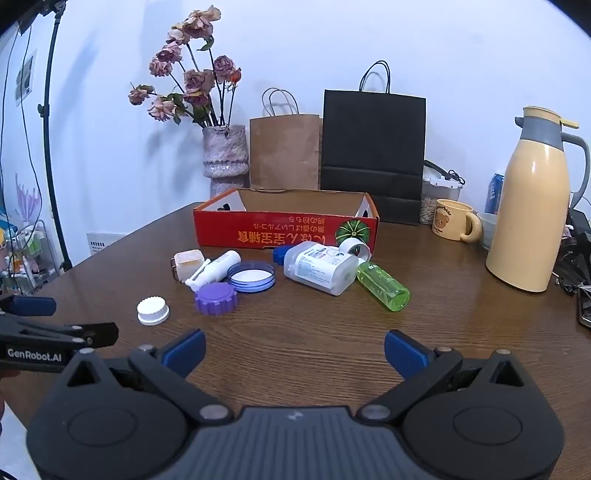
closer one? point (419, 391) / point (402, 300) point (419, 391)
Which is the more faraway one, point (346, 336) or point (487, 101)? point (487, 101)
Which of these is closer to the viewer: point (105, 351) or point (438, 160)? point (105, 351)
